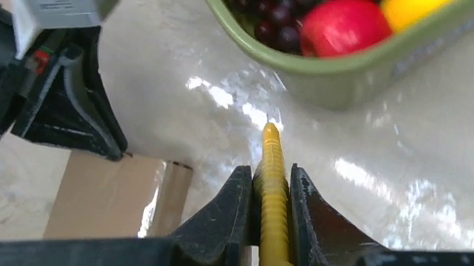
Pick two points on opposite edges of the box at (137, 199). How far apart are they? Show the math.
Actual span ≈ 11.7 cm
Endpoints: (56, 194), (184, 203)
Span in the image = √((184 - 56)² + (203 - 194)²) = 128 px
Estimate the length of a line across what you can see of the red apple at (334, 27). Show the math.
Actual span ≈ 6.8 cm
Endpoints: (300, 36), (383, 16)
Span in the image = √((383 - 300)² + (36 - 16)²) = 85 px
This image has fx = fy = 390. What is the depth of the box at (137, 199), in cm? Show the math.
Distance = focal length × actual span / span in the image = 390 × 11.7 / 128 = 35.6 cm
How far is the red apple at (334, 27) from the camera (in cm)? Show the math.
Distance = focal length × actual span / span in the image = 390 × 6.8 / 85 = 31.2 cm
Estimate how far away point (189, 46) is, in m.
0.434
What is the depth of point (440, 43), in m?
0.306
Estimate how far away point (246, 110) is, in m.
0.404
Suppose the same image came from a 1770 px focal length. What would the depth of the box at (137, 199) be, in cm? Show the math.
Distance = focal length × actual span / span in the image = 1770 × 11.7 / 128 = 161.8 cm
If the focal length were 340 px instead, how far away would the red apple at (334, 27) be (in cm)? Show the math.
Distance = focal length × actual span / span in the image = 340 × 6.8 / 85 = 27.2 cm
